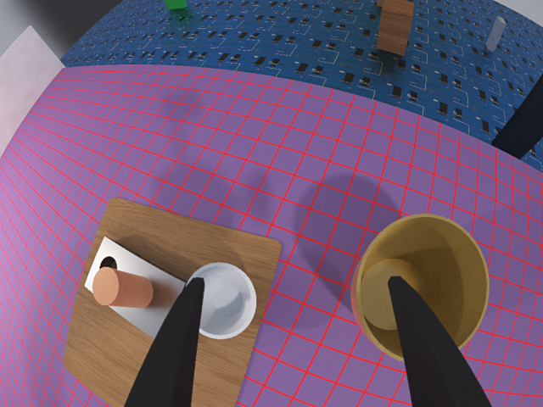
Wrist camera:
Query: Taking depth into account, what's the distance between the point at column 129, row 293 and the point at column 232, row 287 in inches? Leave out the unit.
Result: 5.0
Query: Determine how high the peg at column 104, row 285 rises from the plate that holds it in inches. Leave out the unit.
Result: 2.7
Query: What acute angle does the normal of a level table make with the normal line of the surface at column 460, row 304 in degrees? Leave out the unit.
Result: 84
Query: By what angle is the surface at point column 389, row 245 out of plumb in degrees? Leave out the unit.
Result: 12
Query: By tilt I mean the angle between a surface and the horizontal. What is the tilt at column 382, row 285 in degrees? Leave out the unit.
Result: 0
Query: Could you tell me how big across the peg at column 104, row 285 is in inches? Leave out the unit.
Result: 1.7
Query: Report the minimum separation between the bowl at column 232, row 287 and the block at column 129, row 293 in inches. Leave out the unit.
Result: 0.6
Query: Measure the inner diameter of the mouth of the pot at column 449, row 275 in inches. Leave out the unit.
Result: 4.8
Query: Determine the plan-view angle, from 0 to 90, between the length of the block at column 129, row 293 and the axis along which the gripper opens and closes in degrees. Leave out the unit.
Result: 21
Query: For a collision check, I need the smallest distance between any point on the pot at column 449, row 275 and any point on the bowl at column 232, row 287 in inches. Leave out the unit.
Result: 3.9
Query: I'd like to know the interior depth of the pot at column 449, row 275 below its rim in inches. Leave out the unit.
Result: 4.2
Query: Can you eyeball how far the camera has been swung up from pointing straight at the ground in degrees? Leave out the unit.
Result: 24
